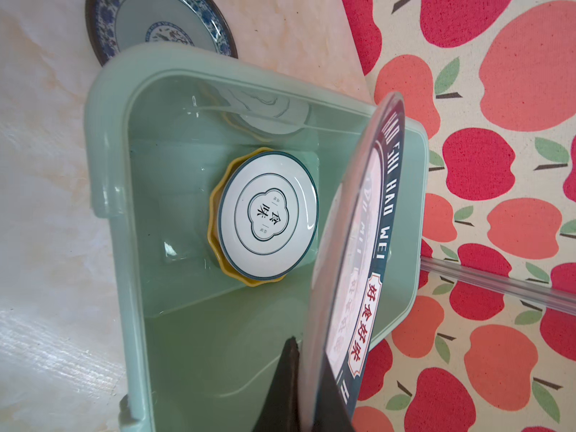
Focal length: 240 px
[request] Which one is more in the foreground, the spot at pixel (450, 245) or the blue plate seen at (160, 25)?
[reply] Between the blue plate seen at (160, 25) and the spot at pixel (450, 245), the nearer to the camera turns out to be the blue plate seen at (160, 25).
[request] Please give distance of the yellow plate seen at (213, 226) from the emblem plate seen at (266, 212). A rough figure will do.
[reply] The distance of the yellow plate seen at (213, 226) from the emblem plate seen at (266, 212) is about 82 millimeters.
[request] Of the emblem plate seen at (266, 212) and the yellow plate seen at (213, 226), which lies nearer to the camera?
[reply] Of the emblem plate seen at (266, 212) and the yellow plate seen at (213, 226), the shallower in depth is the yellow plate.
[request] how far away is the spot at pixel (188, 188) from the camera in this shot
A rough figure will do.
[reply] The spot at pixel (188, 188) lies at roughly 317 millimeters from the camera.
